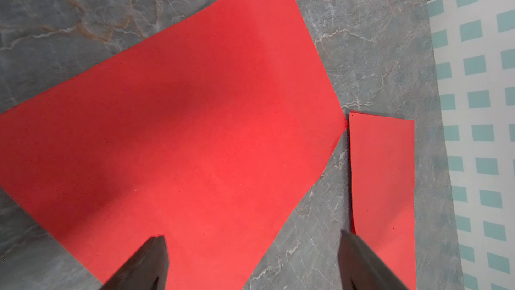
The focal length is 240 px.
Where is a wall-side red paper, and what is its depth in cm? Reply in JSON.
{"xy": [183, 143], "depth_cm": 13.5}
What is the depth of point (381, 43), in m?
0.300
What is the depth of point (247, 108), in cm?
16.3
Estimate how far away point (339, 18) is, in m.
0.244
